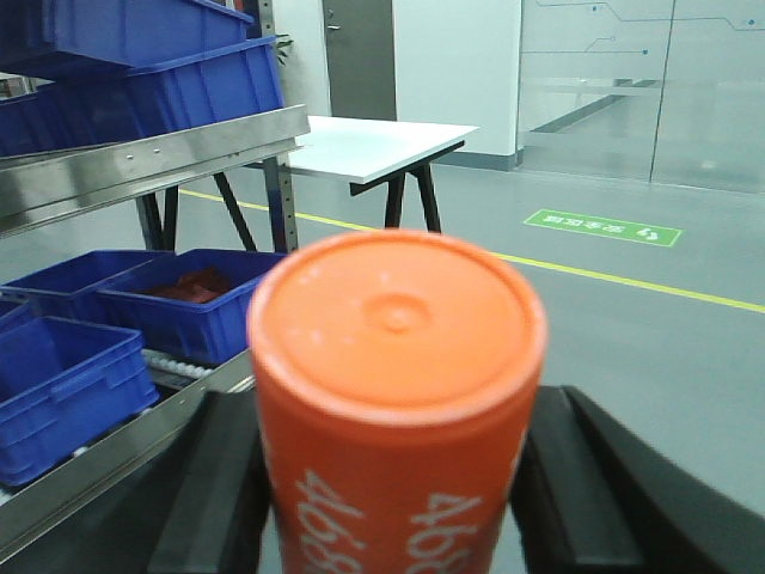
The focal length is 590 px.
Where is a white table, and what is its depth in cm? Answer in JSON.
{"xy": [372, 142], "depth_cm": 186.3}
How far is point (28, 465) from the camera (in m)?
1.100
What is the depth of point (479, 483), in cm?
8.1
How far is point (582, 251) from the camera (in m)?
2.622
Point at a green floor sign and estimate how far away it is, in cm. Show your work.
Position in the image: (604, 229)
Edge pixels: (529, 216), (677, 239)
Size in pixels = √((677 - 529)² + (239 - 216)²) = 150 px
Actual size ≈ 69.4 cm
Distance = focal length × actual size / size in pixels = 590 × 69.4 / 150 = 273.0 cm
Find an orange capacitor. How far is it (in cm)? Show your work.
Position in the image: (401, 360)
Edge pixels: (257, 401), (533, 401)
Size in pixels = 533 - 257 = 276 px
Actual size ≈ 3.8 cm
Distance = focal length × actual size / size in pixels = 590 × 3.8 / 276 = 8.1 cm
